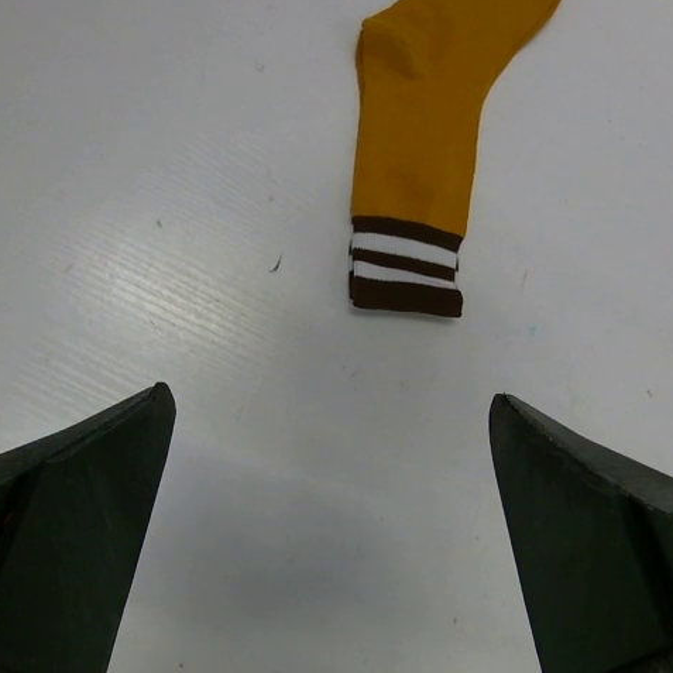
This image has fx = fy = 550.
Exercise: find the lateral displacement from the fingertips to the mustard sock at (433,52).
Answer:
Right 2.2 in
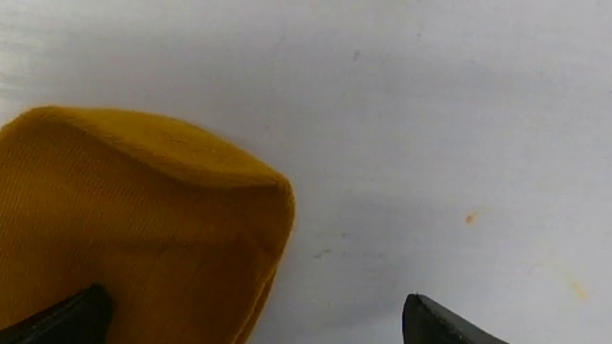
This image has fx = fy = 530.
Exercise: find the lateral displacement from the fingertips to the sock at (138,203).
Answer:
Left 1.2 in
